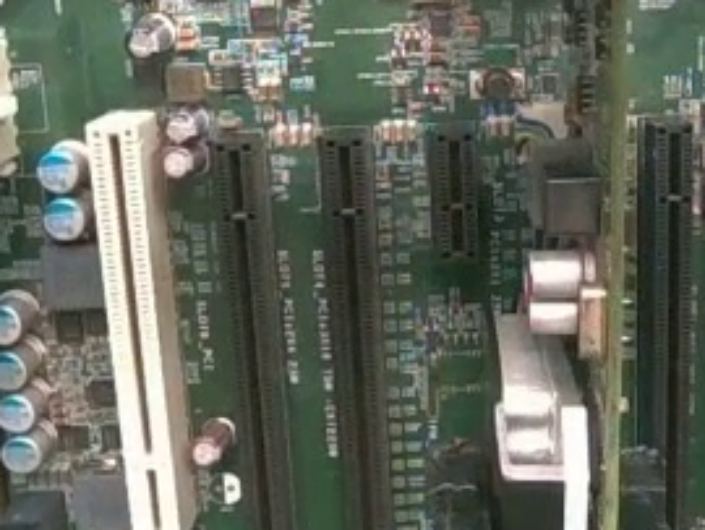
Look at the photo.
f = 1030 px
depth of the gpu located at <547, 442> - 129 mm.
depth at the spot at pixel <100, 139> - 191 mm.
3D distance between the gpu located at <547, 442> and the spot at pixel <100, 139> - 103 mm.
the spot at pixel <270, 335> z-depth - 212 mm.
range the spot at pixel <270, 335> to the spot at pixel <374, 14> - 67 mm.
